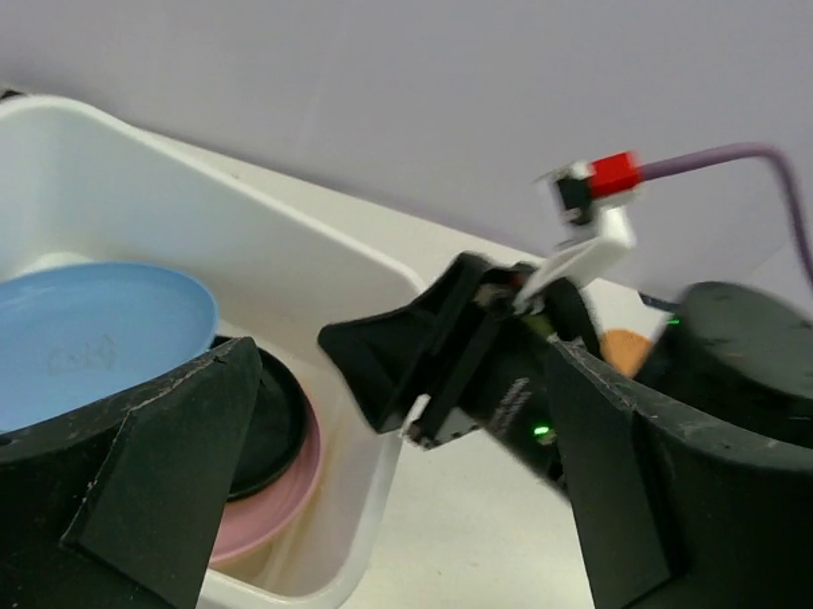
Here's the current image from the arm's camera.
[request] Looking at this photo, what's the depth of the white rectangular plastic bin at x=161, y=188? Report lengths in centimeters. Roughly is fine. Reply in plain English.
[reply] It's roughly 42 centimetres from the lens.
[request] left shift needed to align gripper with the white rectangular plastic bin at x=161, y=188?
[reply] yes
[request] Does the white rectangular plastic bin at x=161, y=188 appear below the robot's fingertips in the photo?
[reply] No.
